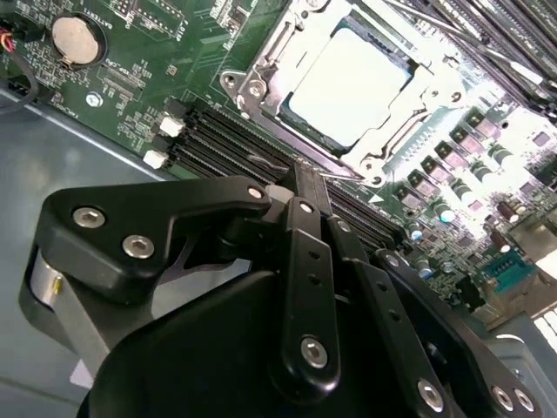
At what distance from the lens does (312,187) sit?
146 millimetres

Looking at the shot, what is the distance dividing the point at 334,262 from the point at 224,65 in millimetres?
110

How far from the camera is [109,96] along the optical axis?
0.17 m

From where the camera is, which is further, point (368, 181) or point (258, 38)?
point (368, 181)

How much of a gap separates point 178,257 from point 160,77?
0.11 m

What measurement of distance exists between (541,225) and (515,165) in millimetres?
43

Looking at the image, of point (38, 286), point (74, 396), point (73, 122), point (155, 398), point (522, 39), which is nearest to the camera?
point (155, 398)

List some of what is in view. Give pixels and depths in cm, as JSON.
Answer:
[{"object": "cpu", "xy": [348, 83], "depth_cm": 15.8}]

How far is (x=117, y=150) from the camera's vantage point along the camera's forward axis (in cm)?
18.5

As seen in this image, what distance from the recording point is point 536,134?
177 millimetres

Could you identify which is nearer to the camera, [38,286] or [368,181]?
[38,286]

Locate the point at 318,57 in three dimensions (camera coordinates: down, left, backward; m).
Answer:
(-0.066, -0.019, -0.153)

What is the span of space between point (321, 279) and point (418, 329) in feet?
0.13

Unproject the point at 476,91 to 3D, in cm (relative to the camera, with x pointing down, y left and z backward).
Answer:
(-5.6, -9.7, -16.6)

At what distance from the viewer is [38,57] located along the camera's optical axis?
6.46 inches

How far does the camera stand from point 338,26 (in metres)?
0.15

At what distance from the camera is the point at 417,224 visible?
8.24 inches

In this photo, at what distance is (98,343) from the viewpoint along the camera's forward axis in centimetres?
6.5
